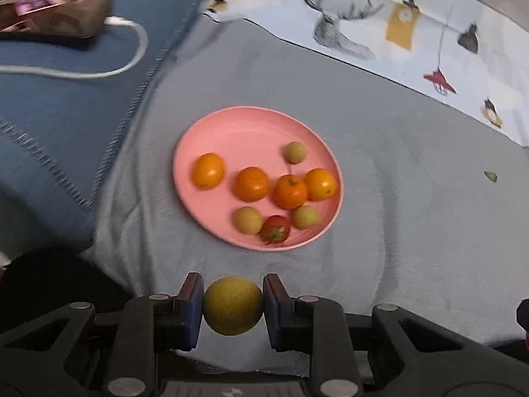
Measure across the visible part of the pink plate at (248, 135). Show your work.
True size ~ 20.0 cm
Opposite edges: (180, 140), (335, 217)
Size in pixels = sqrt((335 - 180)**2 + (217 - 140)**2) = 173 px
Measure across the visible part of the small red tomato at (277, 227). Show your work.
True size ~ 3.4 cm
Opposite edges: (269, 244), (283, 216)
Size in pixels = sqrt((283 - 269)**2 + (244 - 216)**2) = 31 px
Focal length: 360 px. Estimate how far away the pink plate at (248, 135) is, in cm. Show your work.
Distance from the camera = focal length * true size / size in pixels = 360 * 20.0 / 173 = 41.6 cm
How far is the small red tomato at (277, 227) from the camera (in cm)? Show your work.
Distance from the camera = focal length * true size / size in pixels = 360 * 3.4 / 31 = 39.5 cm
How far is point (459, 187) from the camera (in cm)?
48.9
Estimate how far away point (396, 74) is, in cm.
61.2
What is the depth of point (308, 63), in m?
0.583
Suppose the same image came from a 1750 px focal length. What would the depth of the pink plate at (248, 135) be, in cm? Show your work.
Distance from the camera = focal length * true size / size in pixels = 1750 * 20.0 / 173 = 202.3 cm
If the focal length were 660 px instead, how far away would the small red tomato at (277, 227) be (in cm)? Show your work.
Distance from the camera = focal length * true size / size in pixels = 660 * 3.4 / 31 = 72.4 cm
